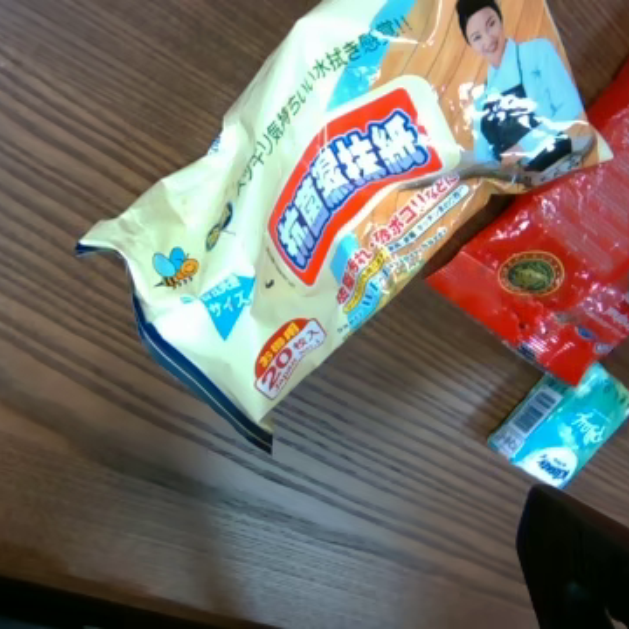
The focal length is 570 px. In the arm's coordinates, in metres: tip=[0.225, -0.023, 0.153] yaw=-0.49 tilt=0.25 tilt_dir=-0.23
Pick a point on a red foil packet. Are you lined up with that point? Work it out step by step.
Red foil packet: at (544, 273)
Where the gripper would land: (153, 280)
Error right in the image ≈ 0.187 m
Error up in the image ≈ -0.015 m
Image right, in the arm's axes = (cos(yaw), sin(yaw)) = (cos(-0.49), sin(-0.49)) = (0.882, -0.471)
Image up, in the arm's axes = (-sin(yaw), cos(yaw)) = (0.471, 0.882)
Move = error right × image right + error up × image up = 0.187 × (0.882, -0.471) + (-0.015) × (0.471, 0.882) = (0.158, -0.101) m
New position = tip + move = (0.225, -0.023) + (0.158, -0.101) = (0.383, -0.124) m
Length of the move = √(0.158² + (-0.101)²) = 0.188 m
Lined up (within 0.02 m)? 0.188 ≥ 0.02, so no
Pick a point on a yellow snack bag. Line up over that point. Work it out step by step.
Yellow snack bag: at (404, 114)
Where the gripper would land: (153, 280)
Error right in the image ≈ 0.096 m
Error up in the image ≈ 0.057 m
Image right, in the arm's axes = (cos(yaw), sin(yaw)) = (cos(-0.49), sin(-0.49)) = (0.882, -0.471)
Image up, in the arm's axes = (-sin(yaw), cos(yaw)) = (0.471, 0.882)
Move = error right × image right + error up × image up = 0.096 × (0.882, -0.471) + 0.057 × (0.471, 0.882) = (0.112, 0.005) m
New position = tip + move = (0.225, -0.023) + (0.112, 0.005) = (0.337, -0.018) m
Length of the move = √(0.112² + 0.005²) = 0.112 m
Lined up before the move (within 0.02 m)? 0.112 ≥ 0.02, so no
